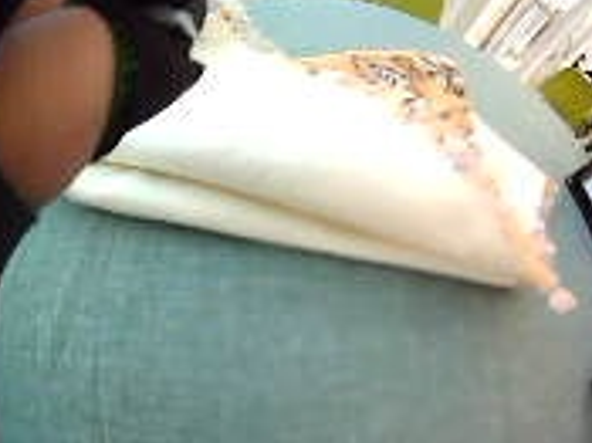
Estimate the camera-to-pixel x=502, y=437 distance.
Estimated at 3.9 inches.
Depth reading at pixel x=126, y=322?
Close to 4.8 inches.
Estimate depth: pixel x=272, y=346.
Somewhere near 5.0 inches.
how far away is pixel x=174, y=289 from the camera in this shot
It's about 5.4 inches away.
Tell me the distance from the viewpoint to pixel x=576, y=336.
The camera is 5.3 inches from pixel x=576, y=336.
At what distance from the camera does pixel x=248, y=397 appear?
Somewhere near 4.4 inches.
